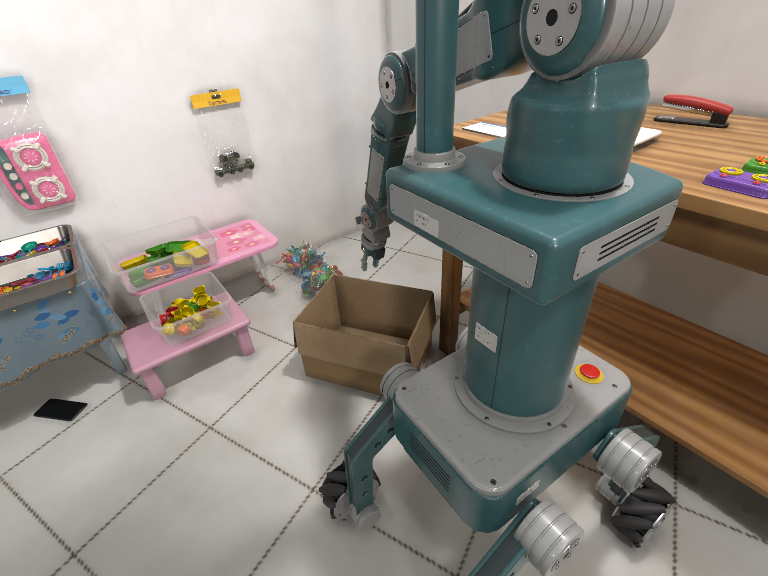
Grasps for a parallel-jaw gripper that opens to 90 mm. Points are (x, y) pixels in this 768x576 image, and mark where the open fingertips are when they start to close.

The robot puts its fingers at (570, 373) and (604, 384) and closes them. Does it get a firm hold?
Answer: No

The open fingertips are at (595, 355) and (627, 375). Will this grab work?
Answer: No

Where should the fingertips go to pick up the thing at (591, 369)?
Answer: [[572, 368], [606, 380]]

